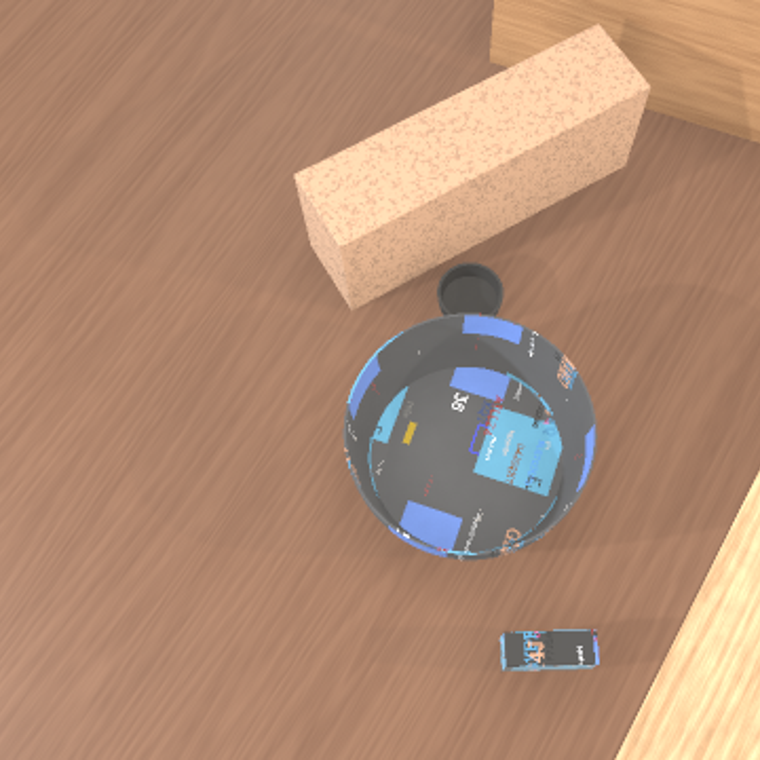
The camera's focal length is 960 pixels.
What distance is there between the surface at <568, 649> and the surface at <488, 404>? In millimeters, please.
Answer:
165
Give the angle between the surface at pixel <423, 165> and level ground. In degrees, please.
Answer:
0
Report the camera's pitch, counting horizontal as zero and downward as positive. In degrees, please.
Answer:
69
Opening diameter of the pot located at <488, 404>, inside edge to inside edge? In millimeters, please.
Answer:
144
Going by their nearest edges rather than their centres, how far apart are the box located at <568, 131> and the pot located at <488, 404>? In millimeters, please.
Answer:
55
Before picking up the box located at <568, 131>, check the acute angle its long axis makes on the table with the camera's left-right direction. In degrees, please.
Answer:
30
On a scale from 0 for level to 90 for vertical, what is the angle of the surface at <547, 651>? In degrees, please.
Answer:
0
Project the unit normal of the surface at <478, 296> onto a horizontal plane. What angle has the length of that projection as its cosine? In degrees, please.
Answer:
90
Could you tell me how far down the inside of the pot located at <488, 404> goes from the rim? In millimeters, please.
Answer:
56
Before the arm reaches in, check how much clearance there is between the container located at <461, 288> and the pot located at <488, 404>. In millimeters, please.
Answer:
20
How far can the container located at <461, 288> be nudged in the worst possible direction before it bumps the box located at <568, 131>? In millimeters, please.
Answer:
14
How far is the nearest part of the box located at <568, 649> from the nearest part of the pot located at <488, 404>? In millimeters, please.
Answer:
42
